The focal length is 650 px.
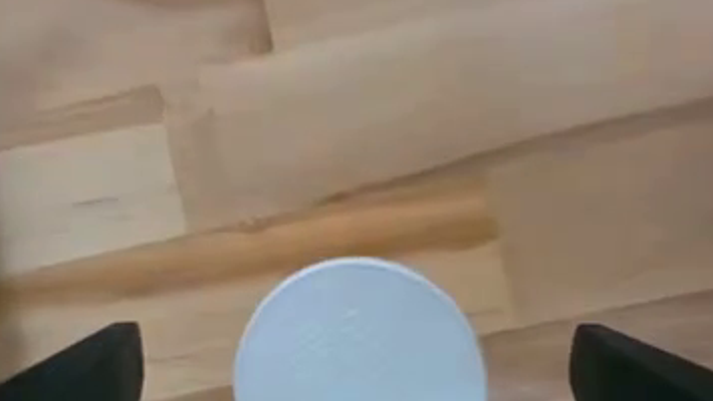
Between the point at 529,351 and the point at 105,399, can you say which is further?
the point at 529,351

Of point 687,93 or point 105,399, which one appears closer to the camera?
point 105,399

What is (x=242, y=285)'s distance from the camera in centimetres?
20.1

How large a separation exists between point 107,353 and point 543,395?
150 mm

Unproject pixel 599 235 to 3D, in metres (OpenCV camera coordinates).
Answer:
(0.073, 0.011, 0.204)

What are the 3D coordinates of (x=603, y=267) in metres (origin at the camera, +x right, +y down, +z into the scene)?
(0.074, 0.021, 0.203)

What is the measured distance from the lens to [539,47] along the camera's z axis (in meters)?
0.209

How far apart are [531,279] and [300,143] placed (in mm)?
83

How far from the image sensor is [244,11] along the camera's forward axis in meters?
0.209

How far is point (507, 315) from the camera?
0.662 feet

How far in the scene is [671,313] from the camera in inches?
7.98

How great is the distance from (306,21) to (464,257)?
0.294 feet

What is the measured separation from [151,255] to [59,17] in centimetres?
8.5

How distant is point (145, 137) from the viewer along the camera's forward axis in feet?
0.673

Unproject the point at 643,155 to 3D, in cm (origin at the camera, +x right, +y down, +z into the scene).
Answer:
(8.7, -1.3, 20.7)

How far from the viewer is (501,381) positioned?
20.0 cm

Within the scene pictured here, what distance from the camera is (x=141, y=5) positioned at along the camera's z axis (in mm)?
209

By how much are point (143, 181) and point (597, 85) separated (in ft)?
0.474

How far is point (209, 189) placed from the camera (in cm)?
20.3

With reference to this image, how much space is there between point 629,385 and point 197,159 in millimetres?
148
